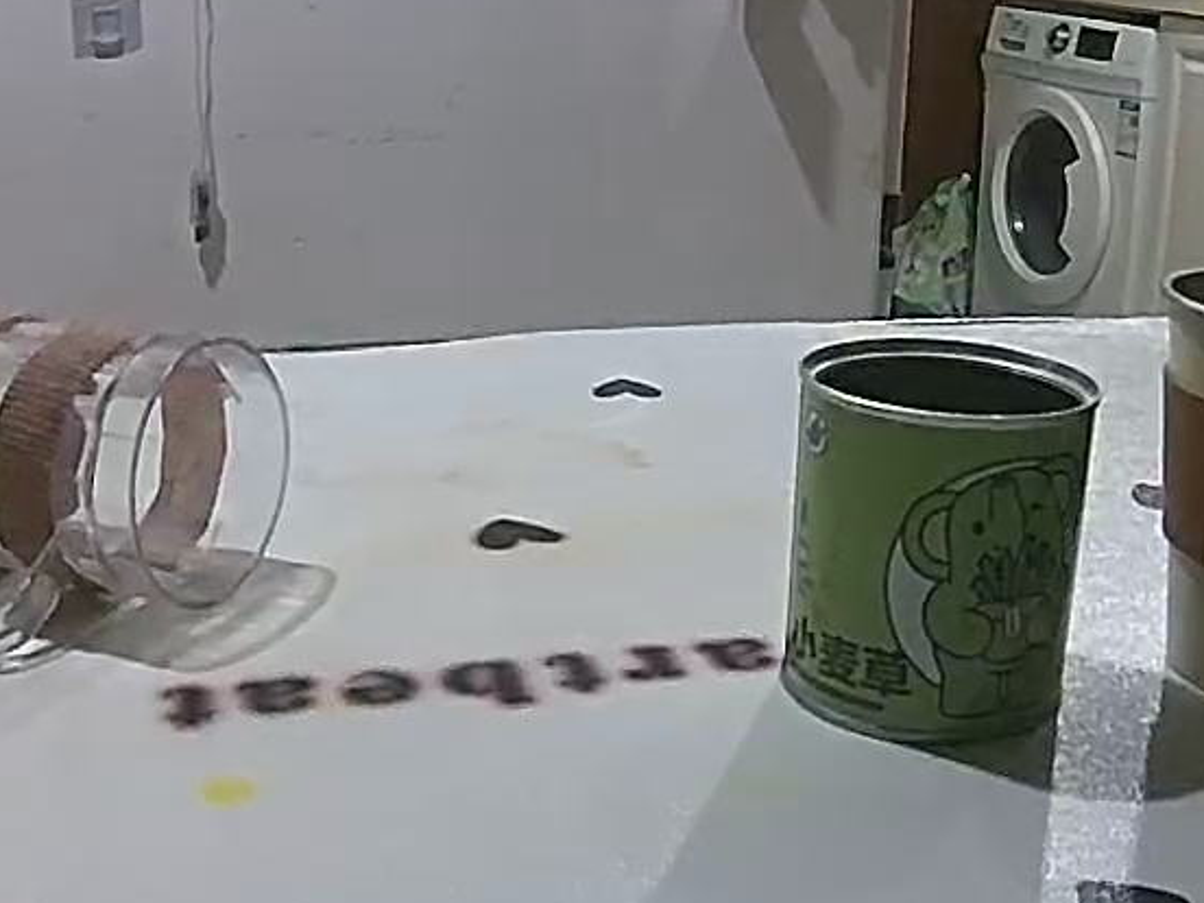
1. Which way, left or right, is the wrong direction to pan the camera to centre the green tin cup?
left
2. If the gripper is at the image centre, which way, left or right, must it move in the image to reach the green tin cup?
right
